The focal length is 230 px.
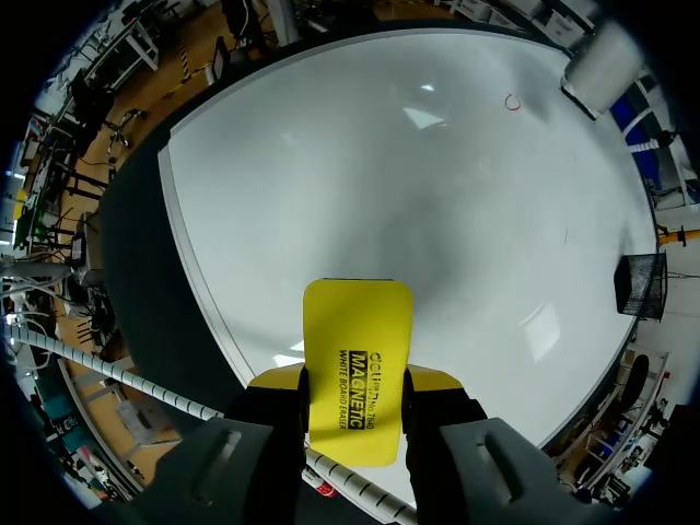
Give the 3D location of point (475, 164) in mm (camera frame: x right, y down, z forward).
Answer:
(104, -90, 168)

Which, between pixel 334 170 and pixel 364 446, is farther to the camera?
pixel 334 170

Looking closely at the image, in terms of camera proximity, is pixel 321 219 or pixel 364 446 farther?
pixel 321 219

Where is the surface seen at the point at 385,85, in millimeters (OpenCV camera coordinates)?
(28, -173, 168)

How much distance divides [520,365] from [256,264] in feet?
0.832

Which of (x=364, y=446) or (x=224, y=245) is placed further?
(x=224, y=245)

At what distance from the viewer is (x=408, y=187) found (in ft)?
0.547

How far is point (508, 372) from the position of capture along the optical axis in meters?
0.166

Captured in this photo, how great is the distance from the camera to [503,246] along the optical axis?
0.167 m

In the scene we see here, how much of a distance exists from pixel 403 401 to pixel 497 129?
0.247 meters

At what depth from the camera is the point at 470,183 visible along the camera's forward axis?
167mm

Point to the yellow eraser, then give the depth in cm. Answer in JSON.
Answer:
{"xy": [358, 329], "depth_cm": 9.1}

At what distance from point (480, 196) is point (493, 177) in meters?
0.027

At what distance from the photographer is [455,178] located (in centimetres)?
16.7

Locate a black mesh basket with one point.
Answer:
(642, 284)

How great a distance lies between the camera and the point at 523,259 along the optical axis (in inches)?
6.59

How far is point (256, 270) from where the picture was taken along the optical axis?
0.538 feet

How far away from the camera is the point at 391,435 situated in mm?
88

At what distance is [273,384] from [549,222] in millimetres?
261
